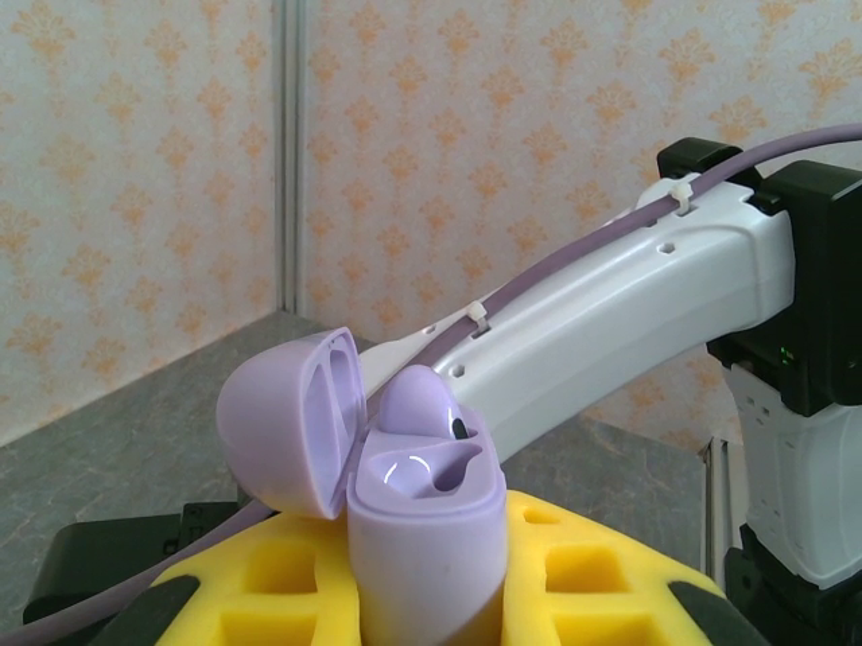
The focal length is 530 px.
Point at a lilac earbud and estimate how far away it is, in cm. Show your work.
Position in the image: (418, 403)
Opposite edges: (382, 397), (457, 403)
Size in pixels = √((457 - 382)² + (403 - 397)²) = 75 px
Real size ≈ 1.2 cm
Depth = focal length · real size / size in pixels = 530 · 1.2 / 75 = 8.5 cm
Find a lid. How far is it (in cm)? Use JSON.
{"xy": [291, 404], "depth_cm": 6.5}
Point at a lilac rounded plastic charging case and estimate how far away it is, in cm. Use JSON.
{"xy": [303, 447], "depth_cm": 6.4}
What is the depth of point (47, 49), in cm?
52.7
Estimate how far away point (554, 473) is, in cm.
63.1
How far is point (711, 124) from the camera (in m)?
0.610
